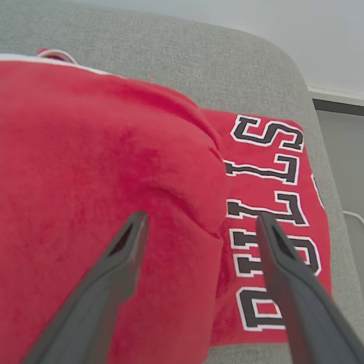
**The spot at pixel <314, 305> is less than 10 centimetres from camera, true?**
yes

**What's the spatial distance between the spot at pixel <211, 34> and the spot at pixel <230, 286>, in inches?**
11.1 inches

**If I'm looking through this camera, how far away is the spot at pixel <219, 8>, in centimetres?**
48.6 centimetres

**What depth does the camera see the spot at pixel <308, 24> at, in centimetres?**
50.4 centimetres

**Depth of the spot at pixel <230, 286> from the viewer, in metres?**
0.174 metres

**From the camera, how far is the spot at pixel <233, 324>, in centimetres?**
16.8 centimetres

